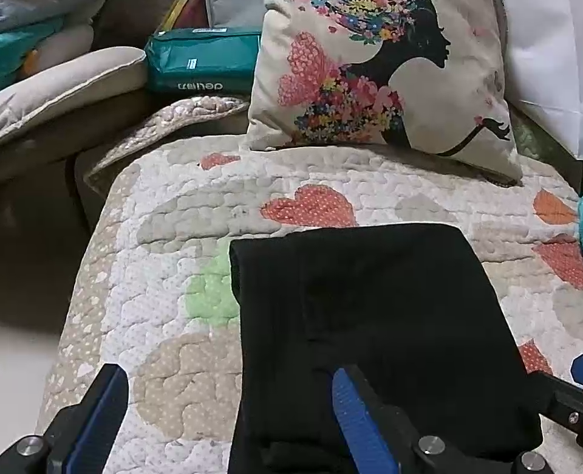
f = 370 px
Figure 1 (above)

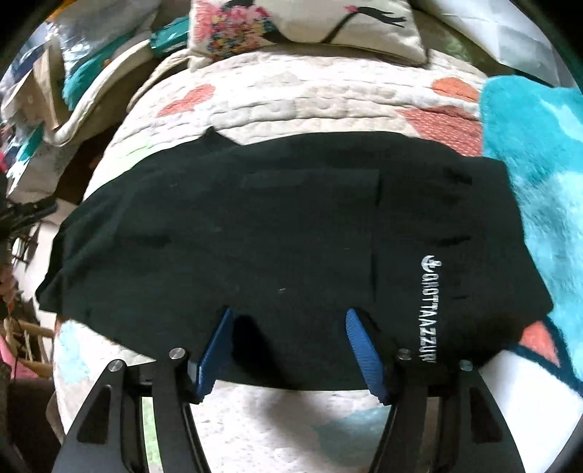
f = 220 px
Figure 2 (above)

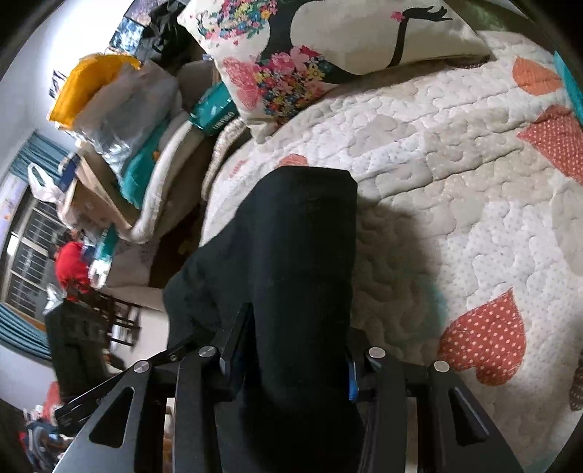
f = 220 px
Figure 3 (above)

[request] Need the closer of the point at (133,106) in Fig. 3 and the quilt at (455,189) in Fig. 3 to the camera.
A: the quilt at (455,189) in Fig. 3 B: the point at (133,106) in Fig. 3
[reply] A
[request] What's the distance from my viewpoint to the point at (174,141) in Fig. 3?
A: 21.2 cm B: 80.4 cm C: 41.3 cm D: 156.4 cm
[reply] C
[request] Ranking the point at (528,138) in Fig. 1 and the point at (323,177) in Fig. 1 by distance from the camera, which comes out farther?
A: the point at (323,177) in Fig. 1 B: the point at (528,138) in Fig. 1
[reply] B
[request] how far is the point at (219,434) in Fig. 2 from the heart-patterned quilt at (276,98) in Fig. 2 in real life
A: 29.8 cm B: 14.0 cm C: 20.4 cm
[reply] A
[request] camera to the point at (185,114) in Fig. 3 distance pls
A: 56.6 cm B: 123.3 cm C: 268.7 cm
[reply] A
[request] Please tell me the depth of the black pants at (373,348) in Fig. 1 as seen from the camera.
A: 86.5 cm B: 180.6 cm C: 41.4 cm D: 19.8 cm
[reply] D
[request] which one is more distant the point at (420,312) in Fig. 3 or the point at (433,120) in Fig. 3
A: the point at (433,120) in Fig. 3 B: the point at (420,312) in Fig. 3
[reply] A
